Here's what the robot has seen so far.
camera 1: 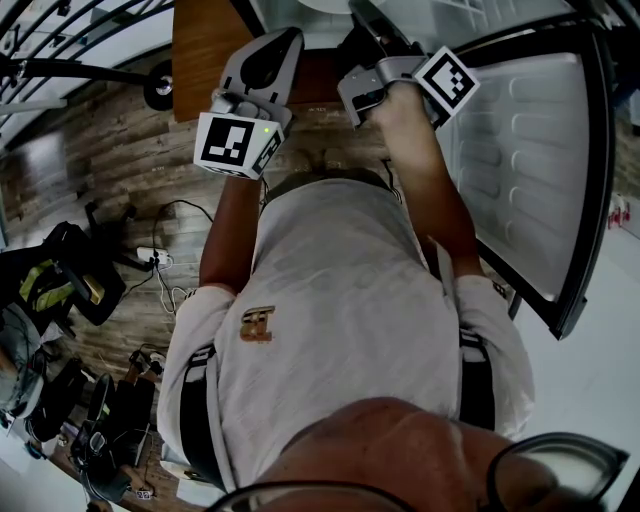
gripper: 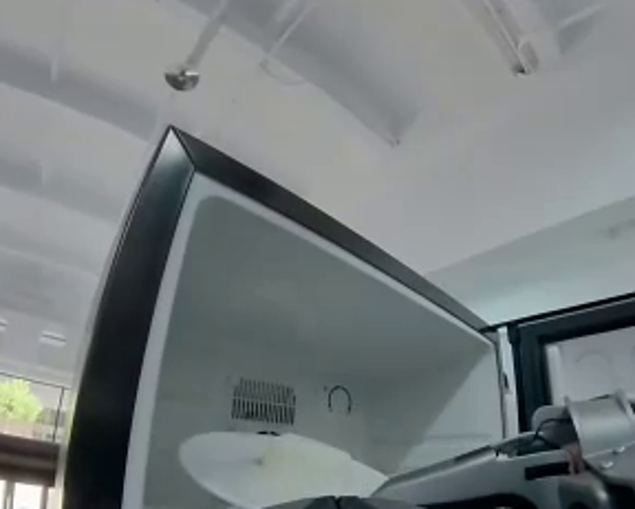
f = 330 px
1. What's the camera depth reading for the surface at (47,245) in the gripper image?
4.50 m or so.
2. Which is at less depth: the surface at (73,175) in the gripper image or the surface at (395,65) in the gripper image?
The surface at (395,65) in the gripper image is closer to the camera.
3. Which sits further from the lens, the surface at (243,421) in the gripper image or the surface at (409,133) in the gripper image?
Farther: the surface at (409,133) in the gripper image
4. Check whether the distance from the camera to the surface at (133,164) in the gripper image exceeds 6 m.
No.
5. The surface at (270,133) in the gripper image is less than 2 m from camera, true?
No.
